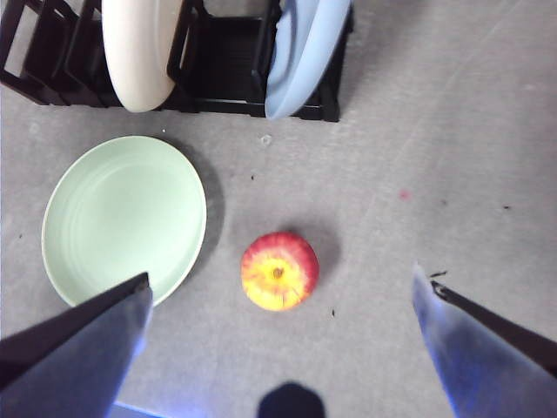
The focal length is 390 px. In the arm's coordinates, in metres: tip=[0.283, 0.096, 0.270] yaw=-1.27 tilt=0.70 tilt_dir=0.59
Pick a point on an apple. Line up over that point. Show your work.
Apple: pixel (279, 263)
Spot straight below the gripper: (344, 313)
Offset right in the picture ≈ -0.049 m
Offset up in the picture ≈ 0.038 m
Picture right, in the arm's axes = (cos(yaw), sin(yaw)) = (cos(-1.27), sin(-1.27)) = (0.296, -0.955)
Picture up, in the arm's axes = (-sin(yaw), cos(yaw)) = (0.955, 0.296)
Move = offset right × picture right + offset up × picture up = -0.049 × (0.296, -0.955) + 0.038 × (0.955, 0.296) = (0.022, 0.058) m
New position = tip + move = (0.283, 0.096) + (0.022, 0.058) = (0.305, 0.154) m
Distance to move = √(0.022² + 0.058²) = 0.062 m
Lined up before moving (within 0.02 m)? 0.062 ≥ 0.02, so no
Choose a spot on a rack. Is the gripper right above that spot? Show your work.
Rack: pixel (221, 71)
Spot straight below the gripper: (344, 313)
Offset right in the picture ≈ -0.133 m
Offset up in the picture ≈ 0.271 m
Picture right, in the arm's axes = (cos(yaw), sin(yaw)) = (cos(-1.27), sin(-1.27)) = (0.296, -0.955)
Picture up, in the arm's axes = (-sin(yaw), cos(yaw)) = (0.955, 0.296)
Move = offset right × picture right + offset up × picture up = -0.133 × (0.296, -0.955) + 0.271 × (0.955, 0.296) = (0.219, 0.207) m
New position = tip + move = (0.283, 0.096) + (0.219, 0.207) = (0.502, 0.303) m
Distance to move = √(0.219² + 0.207²) = 0.301 m
Lined up (within 0.02 m)? 0.301 ≥ 0.02, so no
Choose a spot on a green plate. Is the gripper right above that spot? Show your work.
Green plate: pixel (126, 213)
Spot straight below the gripper: (344, 313)
Offset right in the picture ≈ -0.245 m
Offset up in the picture ≈ 0.109 m
Picture right, in the arm's axes = (cos(yaw), sin(yaw)) = (cos(-1.27), sin(-1.27)) = (0.296, -0.955)
Picture up, in the arm's axes = (-sin(yaw), cos(yaw)) = (0.955, 0.296)
Move = offset right × picture right + offset up × picture up = -0.245 × (0.296, -0.955) + 0.109 × (0.955, 0.296) = (0.032, 0.266) m
New position = tip + move = (0.283, 0.096) + (0.032, 0.266) = (0.315, 0.362) m
Distance to move = √(0.032² + 0.266²) = 0.268 m
Lined up (within 0.02 m)? 0.268 ≥ 0.02, so no
